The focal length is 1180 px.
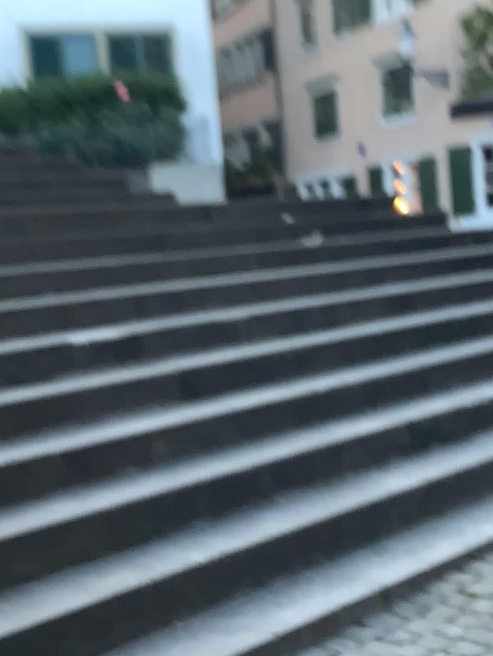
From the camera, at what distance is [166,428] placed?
14.8 feet

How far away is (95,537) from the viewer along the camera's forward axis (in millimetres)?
3741

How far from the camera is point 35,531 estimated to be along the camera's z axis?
365cm

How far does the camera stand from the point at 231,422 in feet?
15.5

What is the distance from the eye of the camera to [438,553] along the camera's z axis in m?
4.00

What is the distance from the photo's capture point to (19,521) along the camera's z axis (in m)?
3.61
